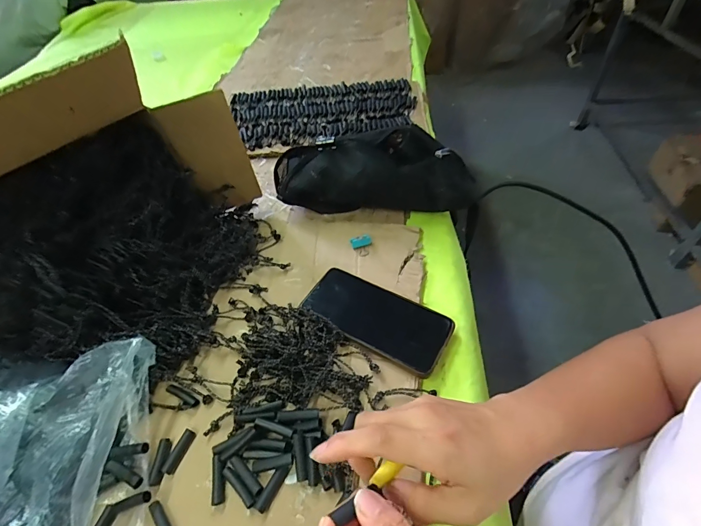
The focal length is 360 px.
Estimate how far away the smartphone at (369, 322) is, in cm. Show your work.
Edge pixels: (317, 283), (442, 351)
Actual span parallel to the image plane ≈ 15.9 cm
Span in the image = √((442 - 317)² + (351 - 283)²) = 142 px
Depth = focal length · actual span / span in the image = 360 · 15.9 / 142 = 40.3 cm
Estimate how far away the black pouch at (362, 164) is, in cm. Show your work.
Edge pixels: (273, 175), (469, 169)
Actual span parallel to the image plane ≈ 27.8 cm
Span in the image = √((469 - 273)² + (175 - 169)²) = 196 px
Depth = focal length · actual span / span in the image = 360 · 27.8 / 196 = 51.1 cm
